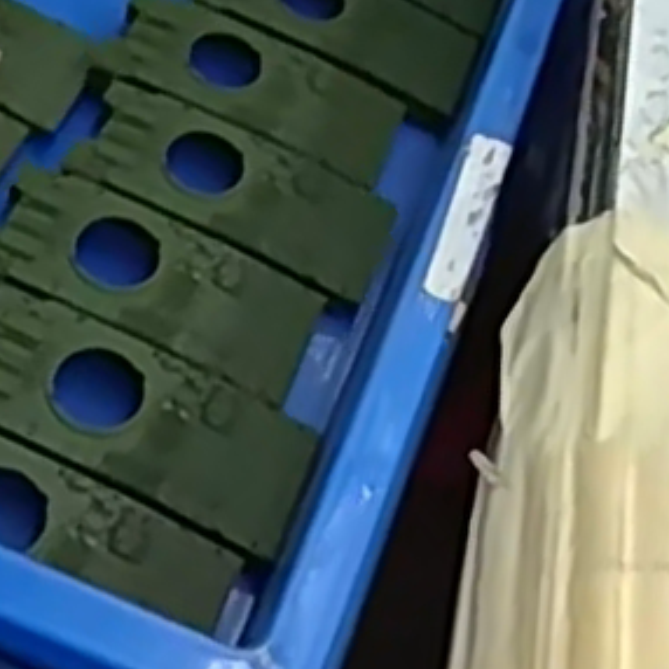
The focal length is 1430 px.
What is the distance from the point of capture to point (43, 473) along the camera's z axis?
15.32 inches

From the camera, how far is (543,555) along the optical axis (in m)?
0.323

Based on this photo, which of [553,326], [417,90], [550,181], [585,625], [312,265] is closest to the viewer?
[585,625]

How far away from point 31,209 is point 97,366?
2.33 inches

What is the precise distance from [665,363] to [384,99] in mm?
188

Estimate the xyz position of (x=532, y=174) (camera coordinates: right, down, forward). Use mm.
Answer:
(58, -47, 419)

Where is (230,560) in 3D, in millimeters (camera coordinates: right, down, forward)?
(-29, 61, 396)

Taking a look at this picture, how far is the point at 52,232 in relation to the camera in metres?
0.432

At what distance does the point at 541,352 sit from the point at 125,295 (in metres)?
0.130

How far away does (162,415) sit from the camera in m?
0.408

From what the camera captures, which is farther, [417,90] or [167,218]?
[417,90]

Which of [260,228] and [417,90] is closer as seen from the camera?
[260,228]

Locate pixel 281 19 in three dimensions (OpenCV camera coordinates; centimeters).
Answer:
(-1.9, -11.4, 50.9)

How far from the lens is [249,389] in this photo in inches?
16.68

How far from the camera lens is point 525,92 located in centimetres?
44.3

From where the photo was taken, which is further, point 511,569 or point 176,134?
point 176,134

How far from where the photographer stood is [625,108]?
409mm

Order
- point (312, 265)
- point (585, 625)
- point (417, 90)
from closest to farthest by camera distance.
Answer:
point (585, 625) → point (312, 265) → point (417, 90)

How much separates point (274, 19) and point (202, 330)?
0.138 m

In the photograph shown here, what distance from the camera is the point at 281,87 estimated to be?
49.3 centimetres

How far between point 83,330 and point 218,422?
48 mm

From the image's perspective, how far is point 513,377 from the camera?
14.51 inches

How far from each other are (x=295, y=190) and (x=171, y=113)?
0.162 feet
